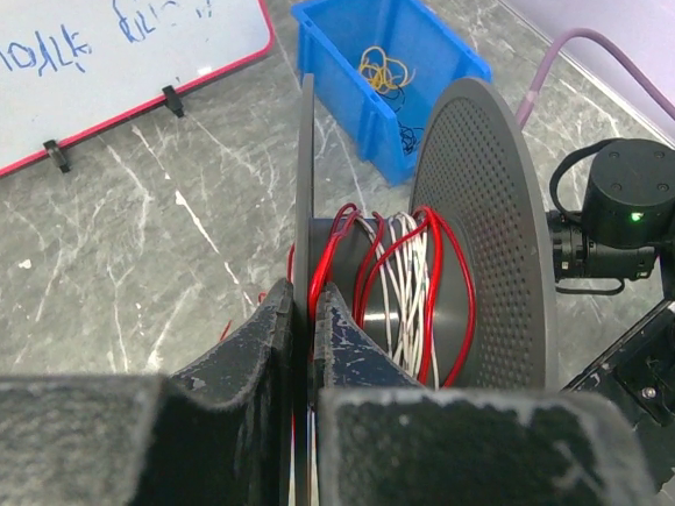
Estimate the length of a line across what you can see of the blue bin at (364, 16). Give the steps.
Physical size ≈ 17.7 cm
Edge pixels: (330, 113), (428, 9)
Apparent size = √((428 - 330)² + (113 - 9)²) = 143 px
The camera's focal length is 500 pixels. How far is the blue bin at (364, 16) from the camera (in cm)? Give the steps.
Depth = focal length · physical size / apparent size = 500 · 17.7 / 143 = 61.9 cm
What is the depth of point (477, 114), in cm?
17.5
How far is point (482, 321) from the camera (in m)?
0.167
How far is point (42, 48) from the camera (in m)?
0.551
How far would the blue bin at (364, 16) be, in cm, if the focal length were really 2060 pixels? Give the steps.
Depth = focal length · physical size / apparent size = 2060 · 17.7 / 143 = 255.0 cm
